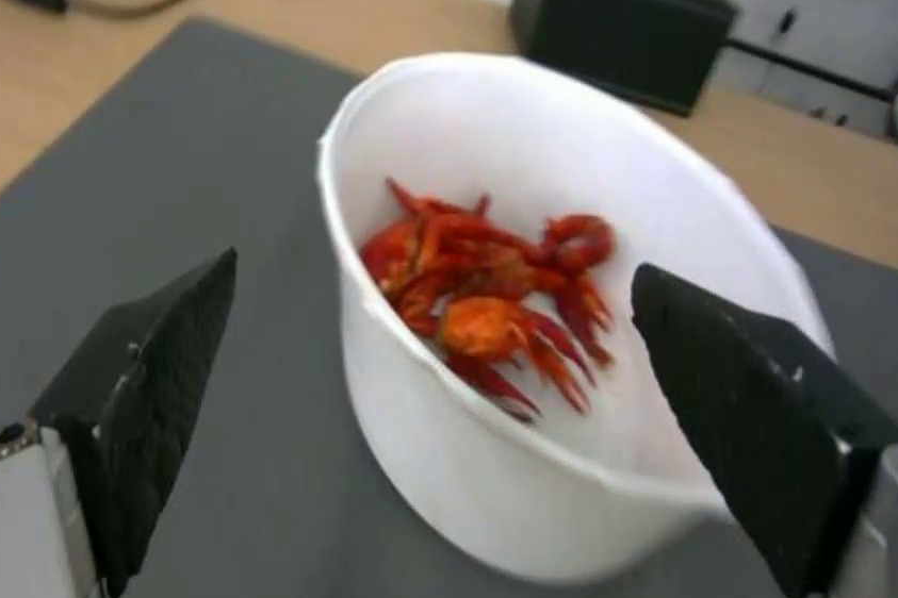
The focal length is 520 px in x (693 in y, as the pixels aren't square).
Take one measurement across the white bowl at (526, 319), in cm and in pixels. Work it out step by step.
Actual span ≈ 22.9 cm
Opposite edges: (407, 500), (655, 124)
Span in the image = √((655 - 407)² + (500 - 124)²) = 450 px
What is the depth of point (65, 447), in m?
0.077
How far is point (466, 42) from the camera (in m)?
0.594
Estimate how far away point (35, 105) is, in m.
0.356
